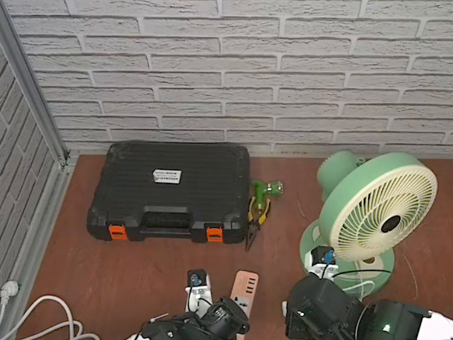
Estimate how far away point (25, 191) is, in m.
1.09
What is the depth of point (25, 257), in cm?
107.2
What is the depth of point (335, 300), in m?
0.57
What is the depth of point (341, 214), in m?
0.76
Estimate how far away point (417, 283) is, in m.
0.98
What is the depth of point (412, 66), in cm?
105.4
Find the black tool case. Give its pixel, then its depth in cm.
(140, 191), 105.3 cm
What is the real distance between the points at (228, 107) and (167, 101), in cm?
15.8
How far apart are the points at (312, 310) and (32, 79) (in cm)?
88.6
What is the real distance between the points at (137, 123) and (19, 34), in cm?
33.9
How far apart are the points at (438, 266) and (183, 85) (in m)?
0.75
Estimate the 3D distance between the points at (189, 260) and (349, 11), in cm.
65.3
